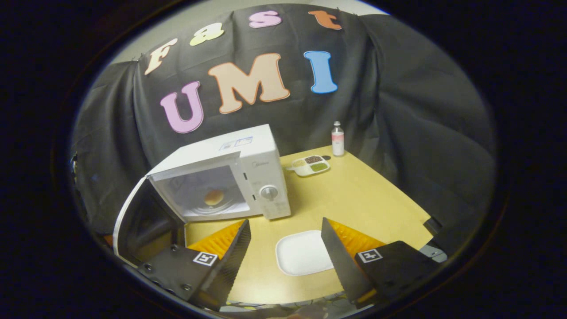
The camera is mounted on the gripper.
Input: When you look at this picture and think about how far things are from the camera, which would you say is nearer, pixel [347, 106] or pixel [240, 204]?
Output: Pixel [240, 204].
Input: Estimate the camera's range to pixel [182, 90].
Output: Roughly 52.3 centimeters.
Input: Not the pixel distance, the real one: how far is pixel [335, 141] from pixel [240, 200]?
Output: Roughly 50.9 centimeters.
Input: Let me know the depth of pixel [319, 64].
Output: Roughly 55.4 centimeters.
